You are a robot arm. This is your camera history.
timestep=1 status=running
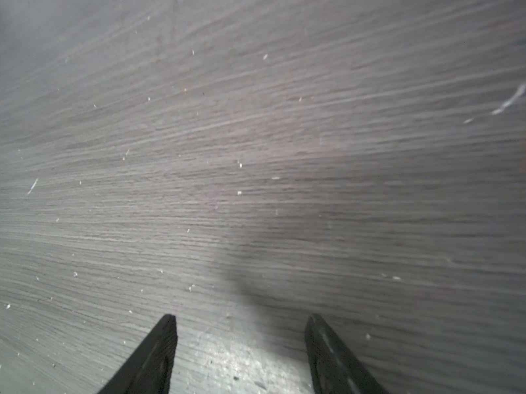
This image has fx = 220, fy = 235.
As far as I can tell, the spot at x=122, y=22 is 0.17 m from the camera.
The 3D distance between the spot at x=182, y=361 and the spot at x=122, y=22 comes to 0.24 m.
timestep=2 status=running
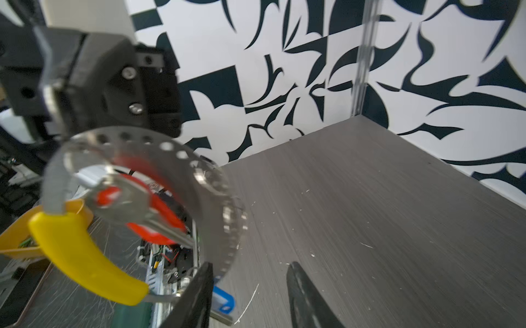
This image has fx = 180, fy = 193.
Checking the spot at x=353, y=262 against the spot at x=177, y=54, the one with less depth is the spot at x=353, y=262.
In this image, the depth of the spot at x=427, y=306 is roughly 0.31 m.
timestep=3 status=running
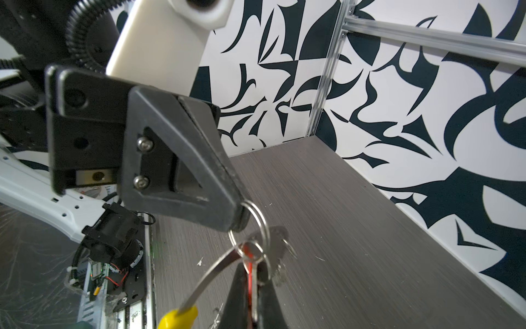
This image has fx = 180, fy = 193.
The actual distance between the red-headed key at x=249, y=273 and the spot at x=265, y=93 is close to 0.69 m.
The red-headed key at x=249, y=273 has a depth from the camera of 0.08 m.
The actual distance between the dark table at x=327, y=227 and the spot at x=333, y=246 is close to 0.05 m.
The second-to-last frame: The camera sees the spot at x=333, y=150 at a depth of 0.64 m.
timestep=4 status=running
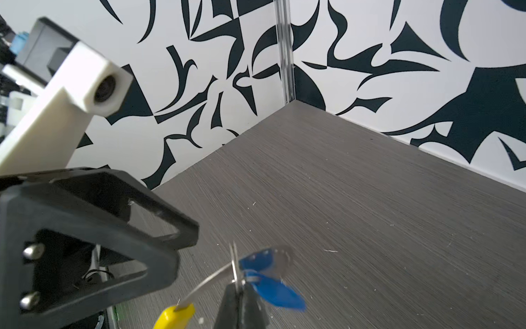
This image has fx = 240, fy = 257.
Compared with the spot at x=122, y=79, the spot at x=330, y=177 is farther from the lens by 0.42 m.
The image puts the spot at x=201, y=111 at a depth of 0.71 m.
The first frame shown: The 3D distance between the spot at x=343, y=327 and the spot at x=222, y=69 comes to 0.14 m.
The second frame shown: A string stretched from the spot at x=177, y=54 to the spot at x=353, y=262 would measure 0.67 m.
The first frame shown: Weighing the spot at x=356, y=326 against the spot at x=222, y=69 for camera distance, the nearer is the spot at x=356, y=326.
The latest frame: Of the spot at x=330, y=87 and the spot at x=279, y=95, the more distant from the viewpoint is the spot at x=279, y=95.
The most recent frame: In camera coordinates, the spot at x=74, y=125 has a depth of 0.13 m.
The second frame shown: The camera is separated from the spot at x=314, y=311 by 0.06 m.
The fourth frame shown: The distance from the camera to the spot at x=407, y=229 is 0.46 m.
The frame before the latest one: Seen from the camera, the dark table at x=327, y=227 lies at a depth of 0.52 m.
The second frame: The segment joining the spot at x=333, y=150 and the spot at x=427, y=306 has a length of 0.43 m.
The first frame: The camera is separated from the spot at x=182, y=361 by 0.12 m.
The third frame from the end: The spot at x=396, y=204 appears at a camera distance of 0.45 m.
